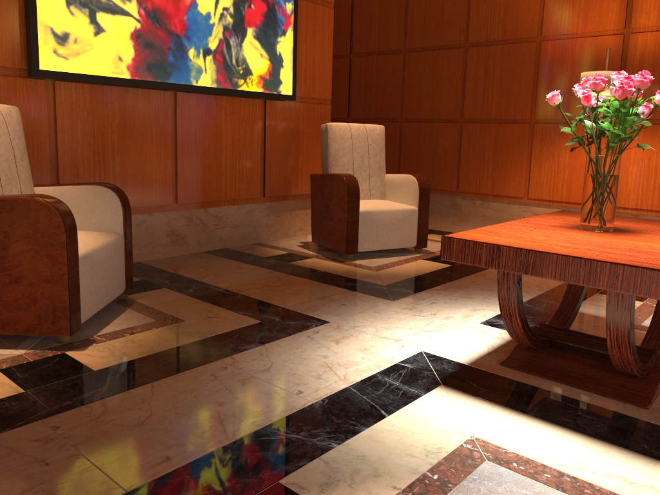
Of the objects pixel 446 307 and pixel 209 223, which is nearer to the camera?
pixel 446 307

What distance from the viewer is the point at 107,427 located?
5.50ft

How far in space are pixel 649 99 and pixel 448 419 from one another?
444 centimetres

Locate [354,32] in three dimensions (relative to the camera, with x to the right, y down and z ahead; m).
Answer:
(0.31, -2.40, 7.13)

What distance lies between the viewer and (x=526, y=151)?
5829mm

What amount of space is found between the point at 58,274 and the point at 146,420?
819 mm

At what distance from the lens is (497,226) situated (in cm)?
222

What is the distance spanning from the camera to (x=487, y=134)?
240 inches

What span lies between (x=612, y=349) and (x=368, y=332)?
103 centimetres

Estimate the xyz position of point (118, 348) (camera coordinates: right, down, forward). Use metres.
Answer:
(-0.84, 0.49, 2.28)

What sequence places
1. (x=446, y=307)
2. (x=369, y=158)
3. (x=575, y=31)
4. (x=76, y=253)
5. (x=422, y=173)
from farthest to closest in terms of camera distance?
(x=422, y=173)
(x=575, y=31)
(x=369, y=158)
(x=446, y=307)
(x=76, y=253)

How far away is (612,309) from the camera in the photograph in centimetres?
177

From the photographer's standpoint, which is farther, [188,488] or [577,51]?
[577,51]

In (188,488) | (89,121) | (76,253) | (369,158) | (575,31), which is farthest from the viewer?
(575,31)

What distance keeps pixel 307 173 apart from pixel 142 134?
157 centimetres

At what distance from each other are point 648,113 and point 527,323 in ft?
2.92

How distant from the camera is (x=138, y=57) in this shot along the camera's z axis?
3.50 meters

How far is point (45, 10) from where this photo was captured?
3064mm

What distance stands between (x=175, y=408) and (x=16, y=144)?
159cm

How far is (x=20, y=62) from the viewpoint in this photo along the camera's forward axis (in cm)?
306

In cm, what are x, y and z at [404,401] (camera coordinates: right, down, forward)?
(25, 59, 189)

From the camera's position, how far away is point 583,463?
1.56 metres

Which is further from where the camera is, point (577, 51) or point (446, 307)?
point (577, 51)
